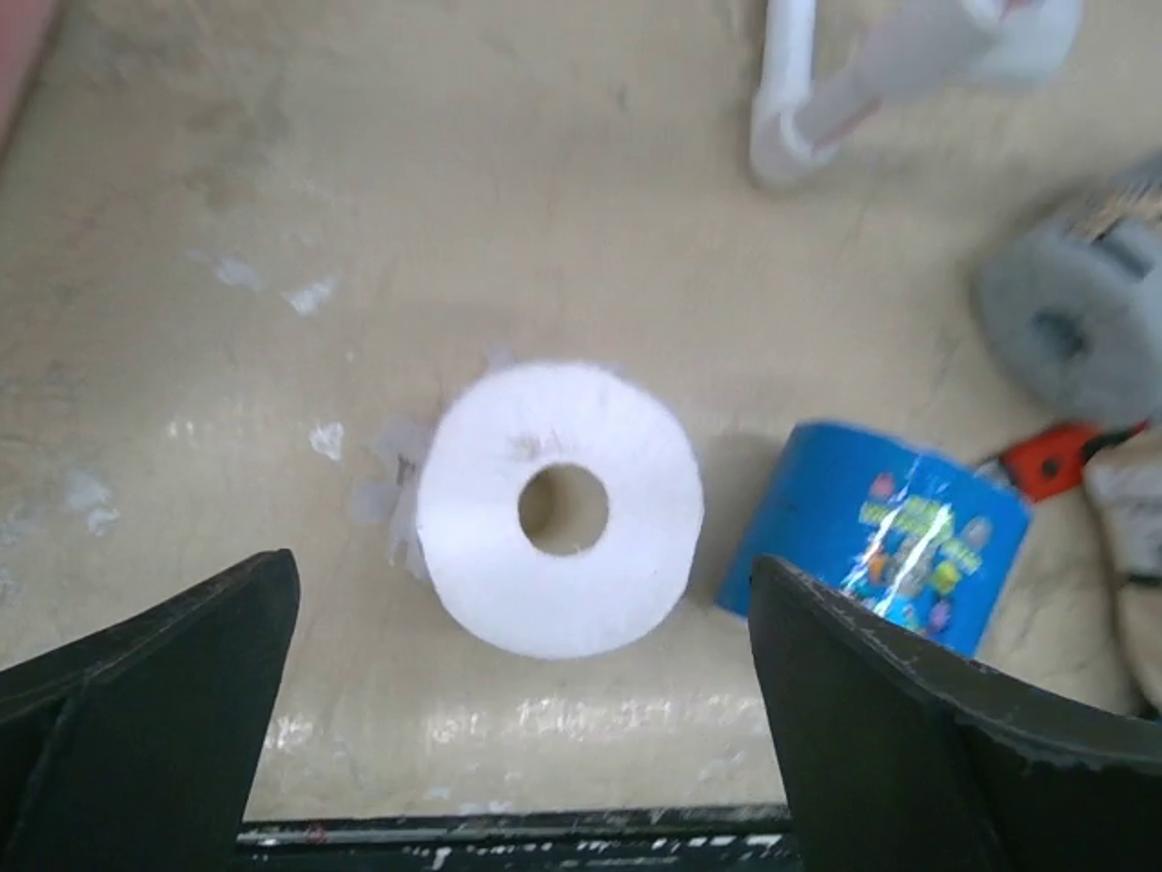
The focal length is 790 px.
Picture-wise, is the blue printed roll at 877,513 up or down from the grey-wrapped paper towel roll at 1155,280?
down
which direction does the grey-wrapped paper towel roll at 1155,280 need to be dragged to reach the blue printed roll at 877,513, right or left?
left
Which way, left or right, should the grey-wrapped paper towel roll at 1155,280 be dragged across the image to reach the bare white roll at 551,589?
left
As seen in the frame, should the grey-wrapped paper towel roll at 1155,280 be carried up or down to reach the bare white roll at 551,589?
down
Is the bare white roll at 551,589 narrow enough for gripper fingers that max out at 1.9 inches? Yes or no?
No.
